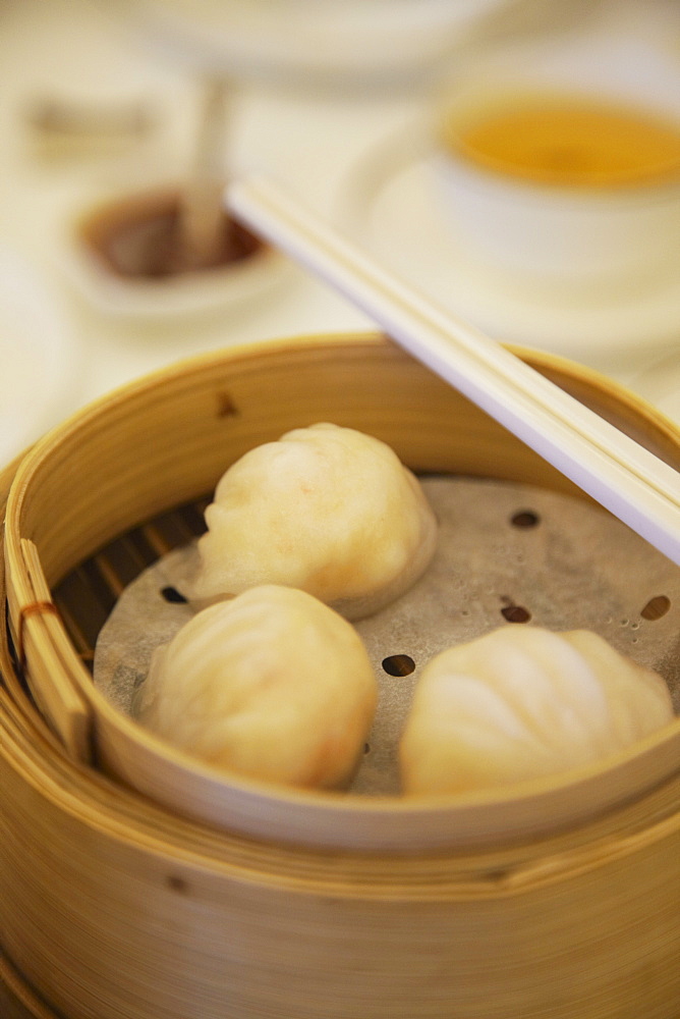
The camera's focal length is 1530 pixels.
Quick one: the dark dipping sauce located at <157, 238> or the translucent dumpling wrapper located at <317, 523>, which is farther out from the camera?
The dark dipping sauce.
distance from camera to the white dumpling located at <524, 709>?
About 28.4 cm from the camera.
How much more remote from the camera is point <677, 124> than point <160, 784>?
It's 30.6 cm farther away.
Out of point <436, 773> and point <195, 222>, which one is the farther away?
Point <195, 222> is the more distant one.
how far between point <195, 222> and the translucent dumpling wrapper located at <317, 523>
My estimate is 27.2 cm.
